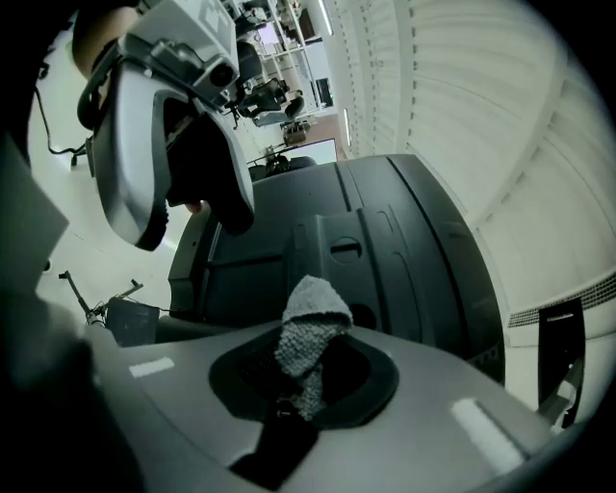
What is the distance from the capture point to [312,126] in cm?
404.3

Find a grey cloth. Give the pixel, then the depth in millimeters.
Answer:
[310,332], 67 millimeters

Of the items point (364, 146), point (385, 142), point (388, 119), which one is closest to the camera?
point (388, 119)

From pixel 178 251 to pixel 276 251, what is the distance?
0.919 feet

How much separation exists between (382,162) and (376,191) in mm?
121

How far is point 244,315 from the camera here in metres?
0.219

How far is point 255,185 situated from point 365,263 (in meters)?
0.392

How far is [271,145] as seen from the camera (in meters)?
3.757

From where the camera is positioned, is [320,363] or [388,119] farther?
[388,119]

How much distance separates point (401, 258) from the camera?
122mm

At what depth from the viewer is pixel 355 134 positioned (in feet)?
12.448

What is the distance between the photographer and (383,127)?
235.9cm

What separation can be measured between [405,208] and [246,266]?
323 mm

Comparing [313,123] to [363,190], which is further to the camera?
[313,123]

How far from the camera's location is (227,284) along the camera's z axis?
0.845ft

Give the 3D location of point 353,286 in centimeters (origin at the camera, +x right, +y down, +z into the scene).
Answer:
(3.9, 3.5, 12.3)

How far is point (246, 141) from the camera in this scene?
266.0 cm

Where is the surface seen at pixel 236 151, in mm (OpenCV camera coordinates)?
(-55, -72, 91)
